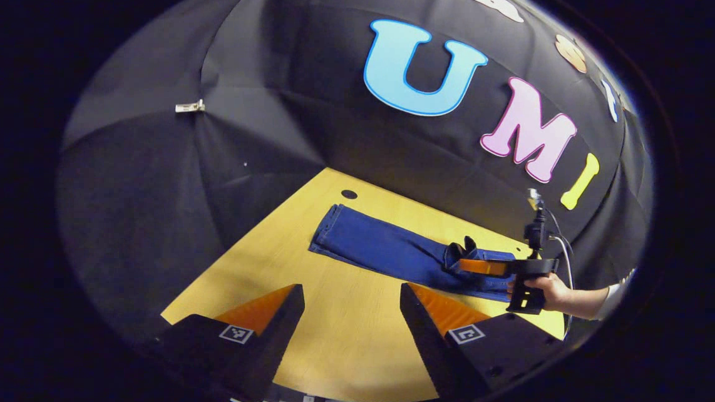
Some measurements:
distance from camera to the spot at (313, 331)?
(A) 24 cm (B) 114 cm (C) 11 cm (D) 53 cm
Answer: (A)
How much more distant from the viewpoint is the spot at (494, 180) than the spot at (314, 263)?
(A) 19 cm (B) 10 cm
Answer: (A)
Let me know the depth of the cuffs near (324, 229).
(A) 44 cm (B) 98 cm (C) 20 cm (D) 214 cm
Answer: (A)
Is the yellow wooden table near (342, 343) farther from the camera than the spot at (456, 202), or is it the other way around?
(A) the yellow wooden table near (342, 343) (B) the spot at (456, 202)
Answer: (B)
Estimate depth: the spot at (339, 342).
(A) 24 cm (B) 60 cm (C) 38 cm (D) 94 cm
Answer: (A)
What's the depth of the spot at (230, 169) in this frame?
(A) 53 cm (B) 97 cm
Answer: (A)
